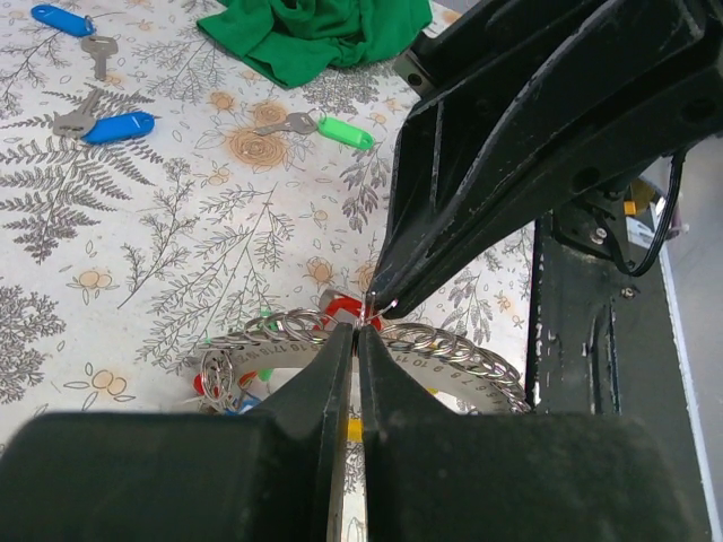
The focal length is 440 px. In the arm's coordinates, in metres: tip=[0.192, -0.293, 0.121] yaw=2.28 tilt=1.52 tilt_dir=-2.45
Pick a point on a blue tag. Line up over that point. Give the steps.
Blue tag: at (131, 124)
Going straight down, the gripper lands at: (300, 427)
Gap right in the picture ≈ -0.136 m
Gap up in the picture ≈ 0.193 m
Picture right, in the arm's axes = (cos(yaw), sin(yaw)) = (cos(2.28), sin(2.28)) = (-0.651, 0.759)
Picture up, in the arm's axes = (-sin(yaw), cos(yaw)) = (-0.759, -0.651)
Move = gap right × picture right + gap up × picture up = -0.136 × (-0.651, 0.759) + 0.193 × (-0.759, -0.651) = (-0.058, -0.229) m
Target = tip + move = (0.192, -0.293) + (-0.058, -0.229) = (0.134, -0.522) m
Distance to move = √((-0.058)² + (-0.229)²) = 0.236 m
Lined up to begin with (within 0.02 m)? 0.236 ≥ 0.02, so no
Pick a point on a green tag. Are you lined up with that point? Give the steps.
Green tag: at (332, 129)
Going straight down, the gripper lands at: (300, 427)
Gap right in the picture ≈ 0.005 m
Gap up in the picture ≈ 0.238 m
Picture right, in the arm's axes = (cos(yaw), sin(yaw)) = (cos(2.28), sin(2.28)) = (-0.651, 0.759)
Picture up, in the arm's axes = (-sin(yaw), cos(yaw)) = (-0.759, -0.651)
Move = gap right × picture right + gap up × picture up = 0.005 × (-0.651, 0.759) + 0.238 × (-0.759, -0.651) = (-0.184, -0.151) m
Target = tip + move = (0.192, -0.293) + (-0.184, -0.151) = (0.008, -0.444) m
Distance to move = √((-0.184)² + (-0.151)²) = 0.238 m
Lined up (within 0.02 m)? 0.238 ≥ 0.02, so no
